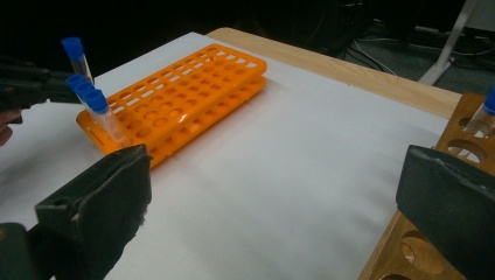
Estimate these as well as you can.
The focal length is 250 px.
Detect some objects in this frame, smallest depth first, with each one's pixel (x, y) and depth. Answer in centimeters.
- wooden test tube rack: [402, 252]; 13.4 cm
- orange test tube rack: [164, 111]; 31.0 cm

